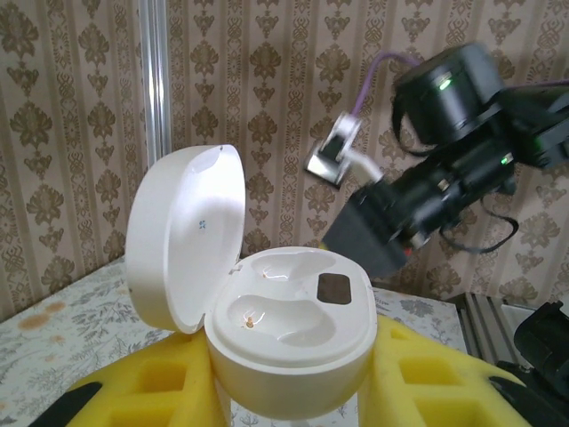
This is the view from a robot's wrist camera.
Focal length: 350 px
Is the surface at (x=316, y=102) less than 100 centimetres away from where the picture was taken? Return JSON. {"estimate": true}
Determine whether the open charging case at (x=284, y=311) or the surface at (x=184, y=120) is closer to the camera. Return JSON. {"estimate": "open charging case at (x=284, y=311)"}
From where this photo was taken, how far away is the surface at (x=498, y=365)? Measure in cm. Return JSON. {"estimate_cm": 51}
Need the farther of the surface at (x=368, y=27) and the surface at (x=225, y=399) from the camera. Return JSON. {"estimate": "surface at (x=368, y=27)"}
